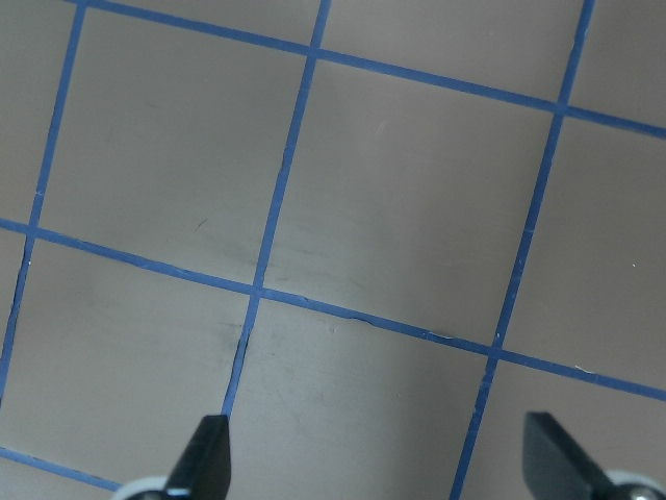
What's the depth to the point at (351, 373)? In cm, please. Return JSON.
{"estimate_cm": 47.9}
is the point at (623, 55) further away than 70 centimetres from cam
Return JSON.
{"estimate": false}
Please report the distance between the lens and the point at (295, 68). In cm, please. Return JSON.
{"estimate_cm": 47.0}
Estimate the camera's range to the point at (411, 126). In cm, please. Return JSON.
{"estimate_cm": 46.4}
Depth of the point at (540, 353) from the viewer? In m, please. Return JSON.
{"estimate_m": 0.465}
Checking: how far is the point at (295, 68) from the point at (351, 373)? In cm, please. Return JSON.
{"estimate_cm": 30.5}
